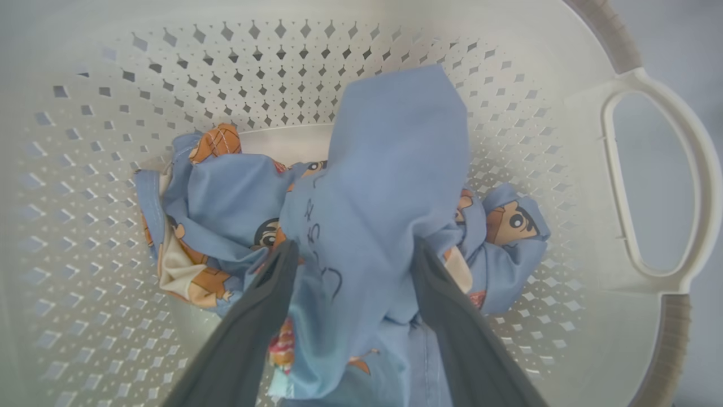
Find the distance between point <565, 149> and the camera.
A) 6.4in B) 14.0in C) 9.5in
A)
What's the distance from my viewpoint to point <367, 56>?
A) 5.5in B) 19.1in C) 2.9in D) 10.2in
A)
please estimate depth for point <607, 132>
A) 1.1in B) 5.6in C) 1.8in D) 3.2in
B)
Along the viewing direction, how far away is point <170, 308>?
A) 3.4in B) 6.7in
B)
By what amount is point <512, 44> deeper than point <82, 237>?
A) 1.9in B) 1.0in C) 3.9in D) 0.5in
B)
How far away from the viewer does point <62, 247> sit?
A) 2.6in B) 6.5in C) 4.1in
C)
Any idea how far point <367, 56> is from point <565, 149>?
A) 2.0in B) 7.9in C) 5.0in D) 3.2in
C)
